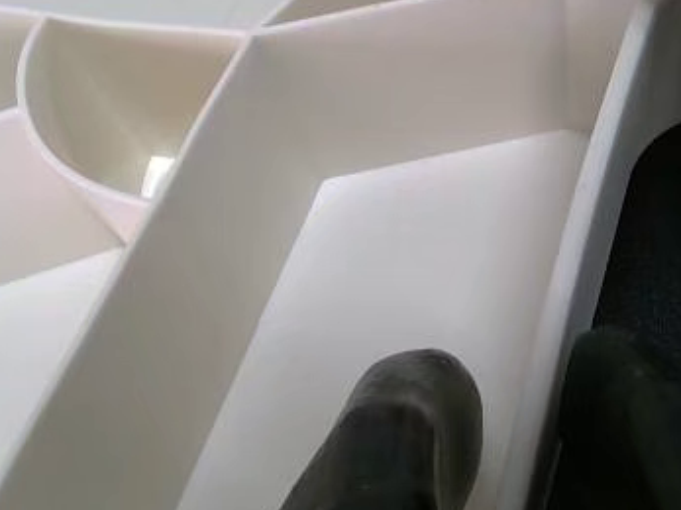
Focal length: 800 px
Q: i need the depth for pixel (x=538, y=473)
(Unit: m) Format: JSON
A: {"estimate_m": 0.080}
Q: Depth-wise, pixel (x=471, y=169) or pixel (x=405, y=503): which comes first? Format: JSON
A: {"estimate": "pixel (x=405, y=503)"}
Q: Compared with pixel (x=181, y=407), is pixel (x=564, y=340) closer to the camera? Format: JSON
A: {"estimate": true}
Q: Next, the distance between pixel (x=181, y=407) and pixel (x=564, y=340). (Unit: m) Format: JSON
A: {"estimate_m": 0.073}
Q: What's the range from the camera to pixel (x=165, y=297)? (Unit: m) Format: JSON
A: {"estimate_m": 0.133}
